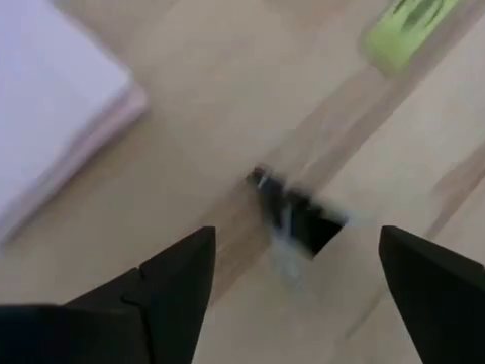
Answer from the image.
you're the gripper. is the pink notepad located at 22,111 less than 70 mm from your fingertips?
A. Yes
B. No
B.
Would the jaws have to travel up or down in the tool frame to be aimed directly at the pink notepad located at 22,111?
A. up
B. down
A.
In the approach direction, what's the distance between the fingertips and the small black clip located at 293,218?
1.3 cm
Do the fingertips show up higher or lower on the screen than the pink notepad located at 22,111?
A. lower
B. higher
A.
